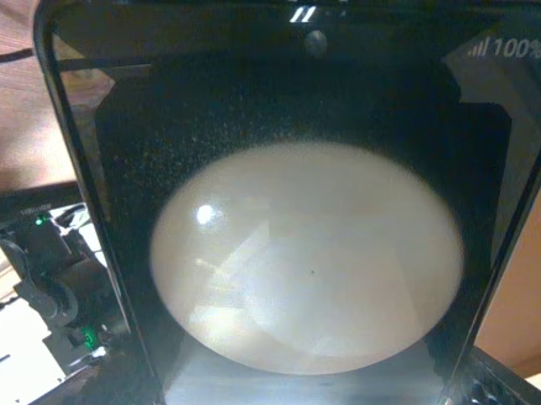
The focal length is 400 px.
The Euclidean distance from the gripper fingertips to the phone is 2.3 inches.
